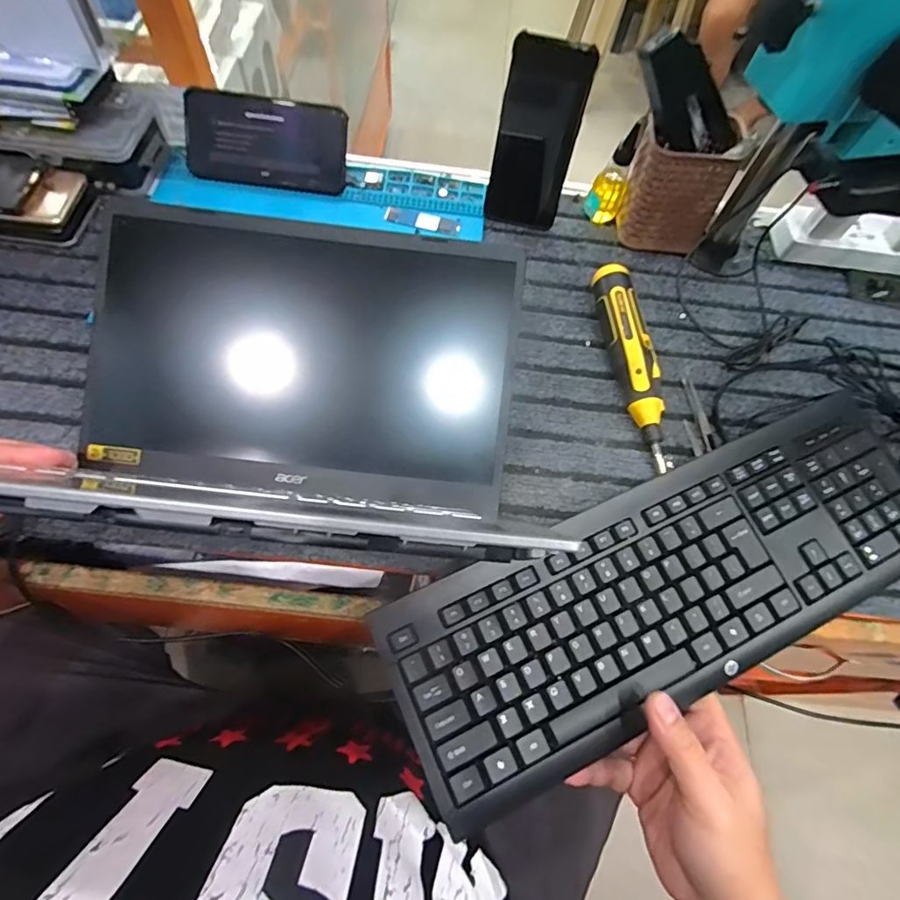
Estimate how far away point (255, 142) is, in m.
0.515
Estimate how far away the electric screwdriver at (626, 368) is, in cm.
45.9
